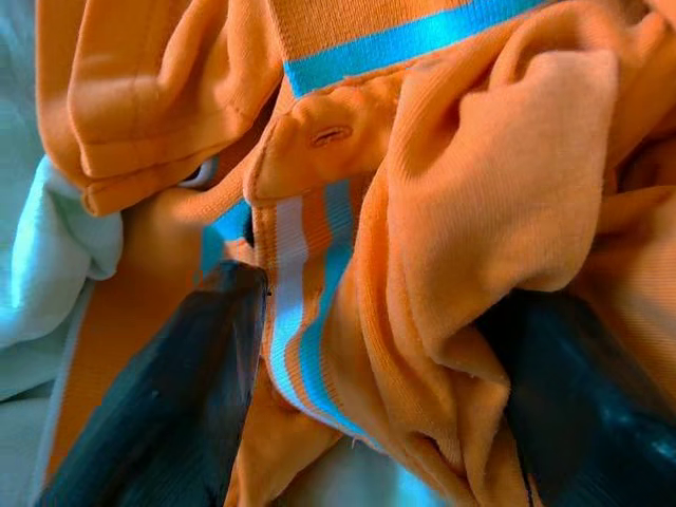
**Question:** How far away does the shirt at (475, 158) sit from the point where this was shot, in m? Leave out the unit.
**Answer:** 0.063

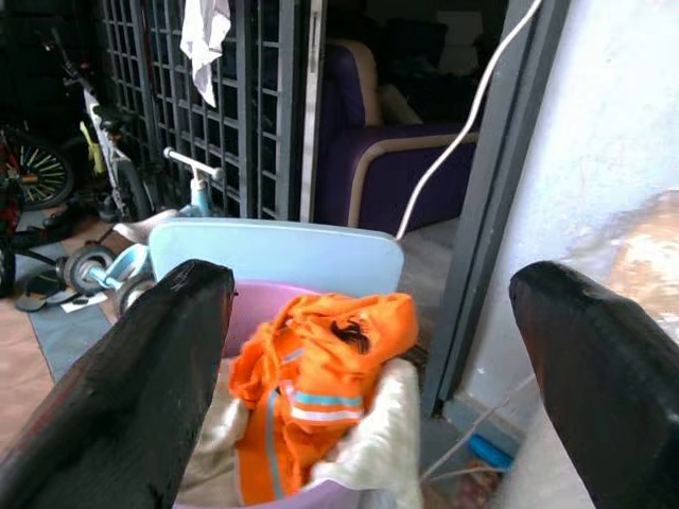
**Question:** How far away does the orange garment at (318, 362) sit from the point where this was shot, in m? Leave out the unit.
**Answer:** 0.424

